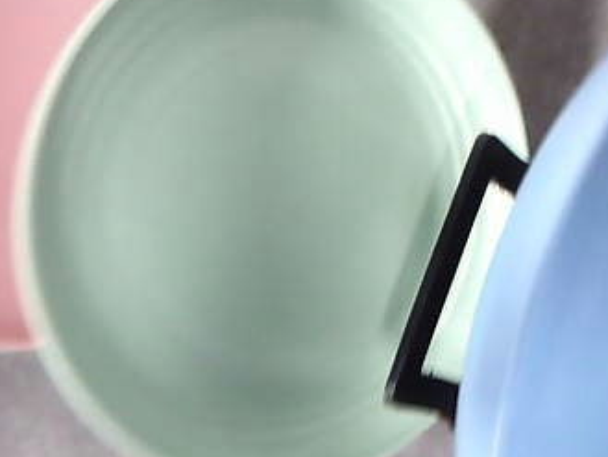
Q1. How far into the scene is point (507, 171), counting from the camera?
A: 31.2 centimeters B: 45.3 centimeters
A1. A

Q2. Is point (368, 363) at less than 50 centimeters from the camera?
A: Yes B: No
A2. A

Q3. Which is closer to where the photo was taken from, point (265, 370) or point (542, 198)?
A: point (542, 198) B: point (265, 370)
A3. A

Q4. 20 centimeters: is point (237, 278) farther than that from the camera?
A: No B: Yes
A4. B

Q5. Tell me how far into the scene point (167, 437) sits, measured from the camera.
A: 28.5 centimeters B: 17.2 centimeters
A5. A

Q6. If I'm looking through this camera, how far away is point (204, 174)?
A: 30.4 centimeters B: 16.0 centimeters
A6. A

Q7. Between point (237, 278) and point (542, 198), what's the distance?
A: 9.2 centimeters B: 33.5 centimeters C: 17.6 centimeters
A7. C

Q8. I need the actual distance from point (265, 370) to point (167, 437), not the on-screen one.
A: 53.2 centimeters B: 24.3 centimeters C: 5.1 centimeters D: 11.1 centimeters
A8. C

